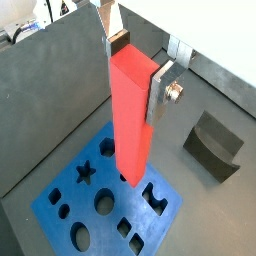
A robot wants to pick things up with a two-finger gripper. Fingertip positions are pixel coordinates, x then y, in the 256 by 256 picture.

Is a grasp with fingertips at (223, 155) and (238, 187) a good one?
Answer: Yes

